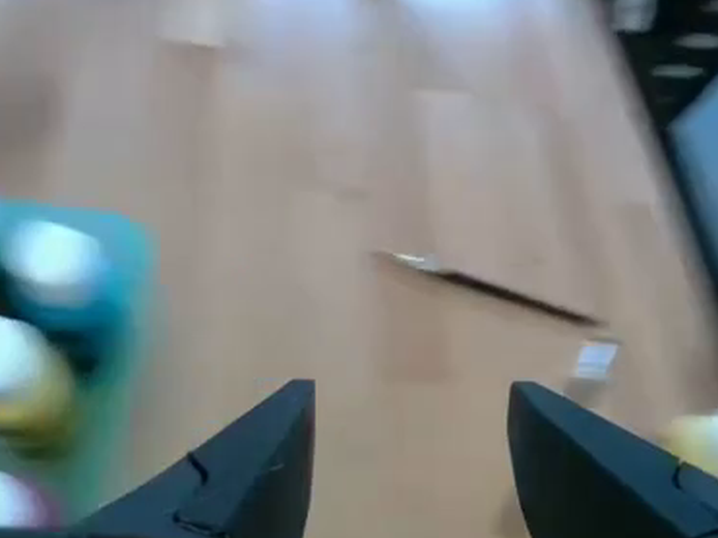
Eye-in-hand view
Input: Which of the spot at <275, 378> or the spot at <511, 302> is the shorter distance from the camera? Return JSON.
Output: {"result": "spot at <275, 378>"}
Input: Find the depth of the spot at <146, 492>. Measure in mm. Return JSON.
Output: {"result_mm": 65}
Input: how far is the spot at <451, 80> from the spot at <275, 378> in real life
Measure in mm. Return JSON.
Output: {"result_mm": 273}
